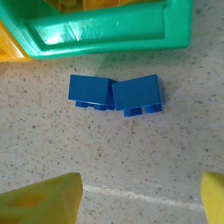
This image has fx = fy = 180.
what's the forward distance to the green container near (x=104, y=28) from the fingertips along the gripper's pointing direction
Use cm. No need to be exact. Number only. 6
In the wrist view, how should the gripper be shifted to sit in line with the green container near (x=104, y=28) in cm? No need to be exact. 2 to the left, then 7 up
